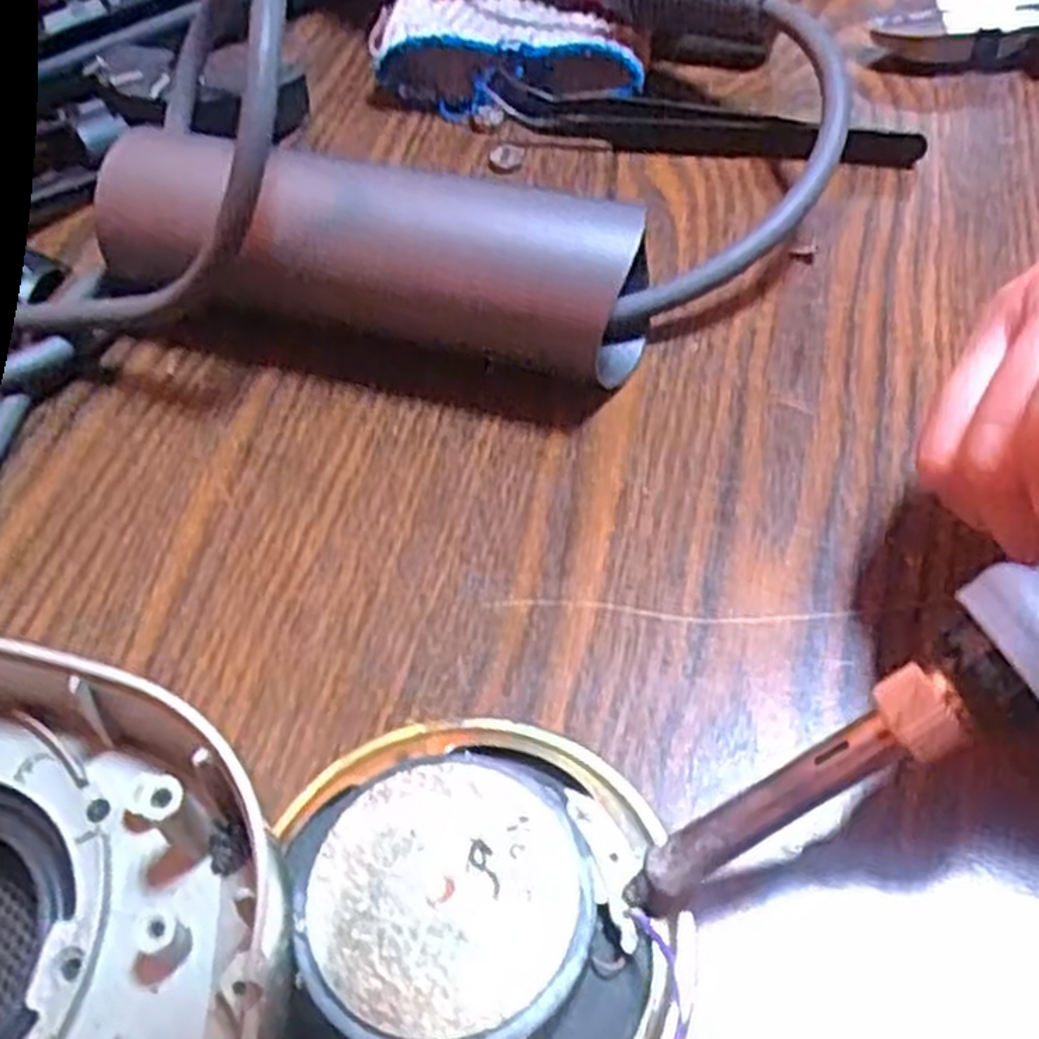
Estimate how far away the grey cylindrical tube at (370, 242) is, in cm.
24.3
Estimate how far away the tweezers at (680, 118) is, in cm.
29.2
